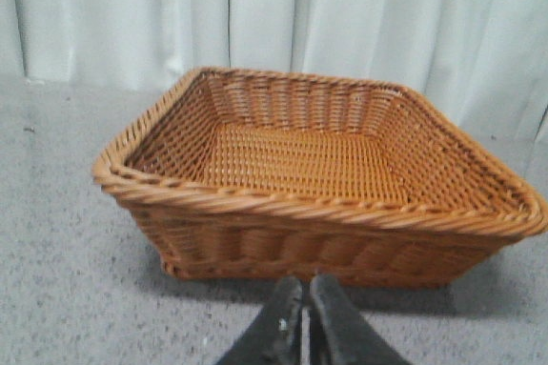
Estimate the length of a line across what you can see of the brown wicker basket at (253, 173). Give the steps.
Physical size ~ 23.9 cm
Opposite edges: (93, 168), (528, 185)
Size in pixels = sqrt((528 - 93)**2 + (185 - 168)**2) = 435 px
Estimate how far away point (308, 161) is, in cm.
43.4
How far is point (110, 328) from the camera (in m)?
0.228
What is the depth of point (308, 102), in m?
0.522
